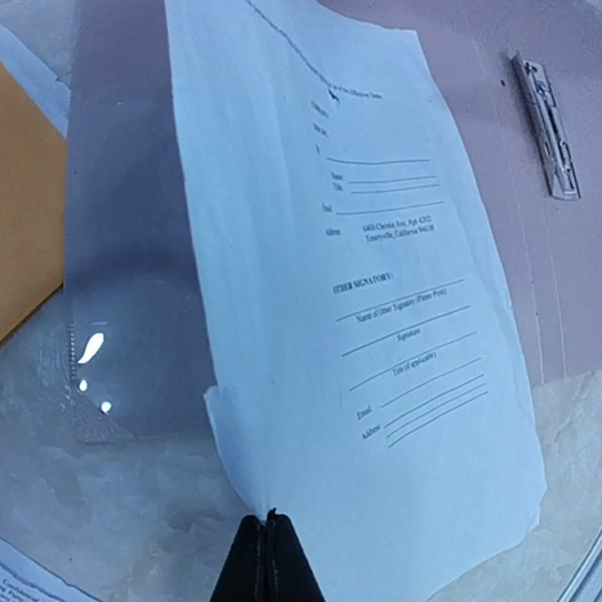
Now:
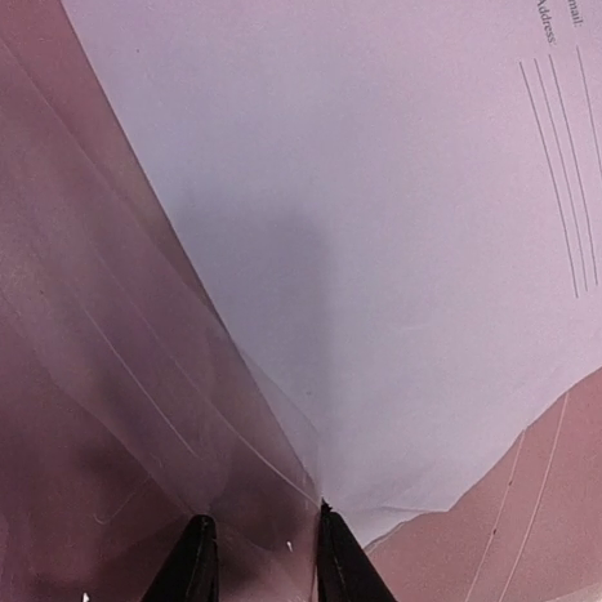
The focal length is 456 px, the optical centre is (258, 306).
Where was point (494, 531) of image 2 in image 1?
[533, 321]
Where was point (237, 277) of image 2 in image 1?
[356, 215]
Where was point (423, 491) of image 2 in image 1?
[478, 299]
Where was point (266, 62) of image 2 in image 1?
[334, 121]
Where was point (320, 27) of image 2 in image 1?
[349, 98]
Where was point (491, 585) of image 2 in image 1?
[550, 361]
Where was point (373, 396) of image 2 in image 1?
[433, 254]
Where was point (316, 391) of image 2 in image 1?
[406, 257]
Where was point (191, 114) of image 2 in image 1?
[313, 153]
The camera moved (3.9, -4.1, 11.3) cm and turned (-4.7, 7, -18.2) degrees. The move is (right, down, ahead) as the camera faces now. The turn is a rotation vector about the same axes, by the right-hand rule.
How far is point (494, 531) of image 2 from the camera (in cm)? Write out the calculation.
In image 1: (533, 321)
Lens distortion: too large to triangulate
Estimated depth ≈ 12.1 cm
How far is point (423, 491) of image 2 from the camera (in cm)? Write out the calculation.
In image 1: (478, 299)
Lens distortion: too large to triangulate
Estimated depth ≈ 11.2 cm
